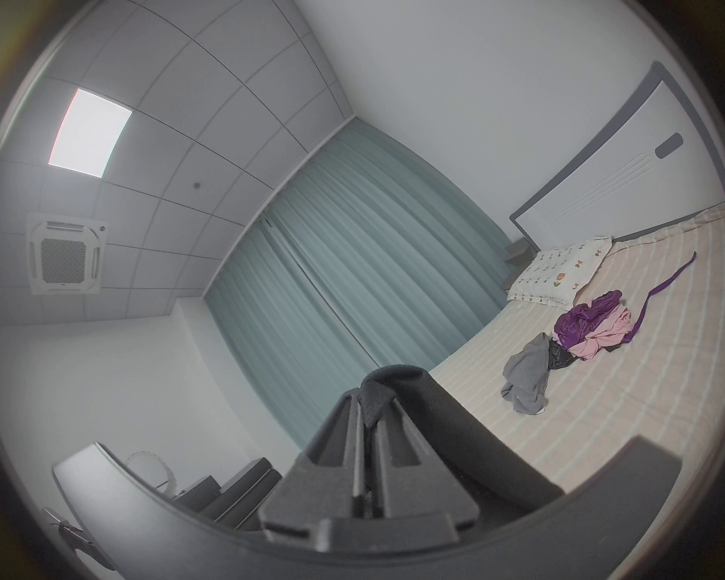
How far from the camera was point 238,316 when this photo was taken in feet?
7.606

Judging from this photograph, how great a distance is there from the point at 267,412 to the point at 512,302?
2.929 m

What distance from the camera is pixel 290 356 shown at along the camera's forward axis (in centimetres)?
208.0

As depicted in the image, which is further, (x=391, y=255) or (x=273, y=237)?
(x=273, y=237)

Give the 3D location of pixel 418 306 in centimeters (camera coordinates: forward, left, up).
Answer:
(171.9, -50.7, -14.8)

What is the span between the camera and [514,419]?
448 mm

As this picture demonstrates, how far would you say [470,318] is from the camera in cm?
159.2

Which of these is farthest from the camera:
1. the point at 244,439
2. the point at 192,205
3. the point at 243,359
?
the point at 243,359

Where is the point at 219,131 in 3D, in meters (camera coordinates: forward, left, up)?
(1.129, 1.202, 1.343)

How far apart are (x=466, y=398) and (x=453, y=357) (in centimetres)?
54.3

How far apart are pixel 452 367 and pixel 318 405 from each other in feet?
5.200

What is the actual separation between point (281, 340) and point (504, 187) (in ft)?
8.304

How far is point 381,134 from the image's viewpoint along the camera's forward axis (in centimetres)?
180.8

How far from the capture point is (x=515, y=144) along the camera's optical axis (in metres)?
0.720

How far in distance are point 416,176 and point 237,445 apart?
367.1 centimetres

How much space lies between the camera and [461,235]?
1.621 metres

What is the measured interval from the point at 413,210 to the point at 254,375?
270.7 cm

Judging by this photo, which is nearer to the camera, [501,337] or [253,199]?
[501,337]

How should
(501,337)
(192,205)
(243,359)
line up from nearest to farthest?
(501,337), (192,205), (243,359)

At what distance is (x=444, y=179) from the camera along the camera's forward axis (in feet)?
5.405

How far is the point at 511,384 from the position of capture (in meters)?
0.552

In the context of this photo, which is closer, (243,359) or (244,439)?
(244,439)

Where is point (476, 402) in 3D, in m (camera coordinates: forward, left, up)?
(0.675, -0.477, -0.468)
